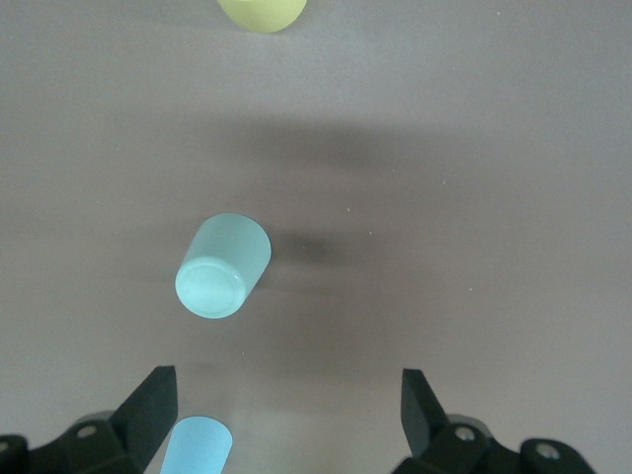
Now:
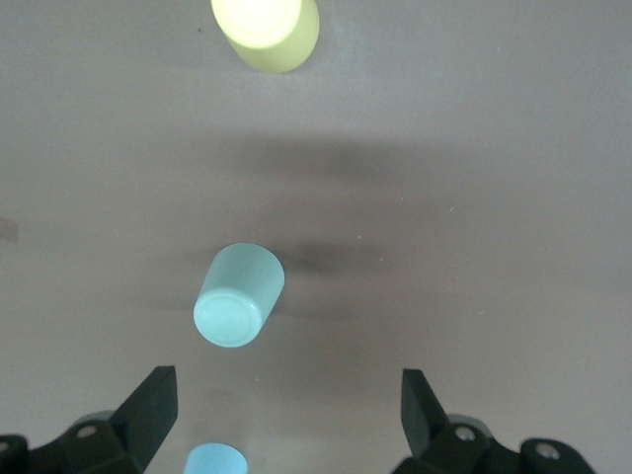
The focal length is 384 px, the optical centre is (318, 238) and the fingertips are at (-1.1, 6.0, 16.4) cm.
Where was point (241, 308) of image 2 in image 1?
[224, 278]
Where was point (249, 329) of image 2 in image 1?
[232, 300]
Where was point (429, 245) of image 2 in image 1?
[422, 229]
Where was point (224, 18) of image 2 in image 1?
out of view
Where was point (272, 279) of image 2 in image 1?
[258, 251]
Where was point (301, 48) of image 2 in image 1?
[291, 5]
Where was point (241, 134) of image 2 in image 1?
[227, 99]
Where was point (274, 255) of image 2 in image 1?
[261, 227]
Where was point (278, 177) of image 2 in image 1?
[267, 146]
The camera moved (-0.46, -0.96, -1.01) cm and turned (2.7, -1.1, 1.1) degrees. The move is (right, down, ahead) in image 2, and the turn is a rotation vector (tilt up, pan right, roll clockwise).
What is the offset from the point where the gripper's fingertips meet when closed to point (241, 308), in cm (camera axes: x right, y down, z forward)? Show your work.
Same point in image 1: (224, 278)
Lens distortion: small
Corrected for the turn = (224, 278) rotated by (-2.7, 1.1, -1.1) degrees = (232, 298)
Parallax in y = 298 - 308 = -10 px
Pixels from centre = 298 - 238 = 60 px
Depth = (focal length * move down - pixels from centre * move ahead) / parallax = (384 * (-0.96) - 60 * (-1.01)) / (-10) = (-368.64 - (-60.6)) / (-10) = -308.04 / (-10) = 30.8 cm
Right of the camera = (x - centre x) * depth / focal length = (241 - 318) * 30.8 / 384 = -6.2 cm
Down from the camera = (y - centre y) * depth / focal length = (308 - 238) * 30.8 / 384 = 5.6 cm
Offset = (right, down, depth) - fingertips = (-6.2, 5.6, 30.8) - (-1.1, 6.0, 16.4) = (-5.1, -0.4, 14.4) cm
Between the fingers? no
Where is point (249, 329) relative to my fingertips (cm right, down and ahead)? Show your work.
Same point in image 1: (232, 300)
Lens distortion: small
Corrected for the turn = (232, 300) rotated by (-2.7, 1.1, -1.1) degrees = (240, 320)
Parallax in x = 240 - 249 = -9 px, too small to triangulate
Estimated depth ~ 31.4 cm
Right of the camera = (x - centre x) * depth / focal length = (249 - 318) * 31.4 / 384 = -5.6 cm
Down from the camera = (y - centre y) * depth / focal length = (329 - 238) * 31.4 / 384 = 7.4 cm
Offset = (right, down, depth) - fingertips = (-5.6, 7.4, 31.4) - (-1.1, 6.0, 16.4) = (-4.5, 1.4, 15.0) cm
Between the fingers? no
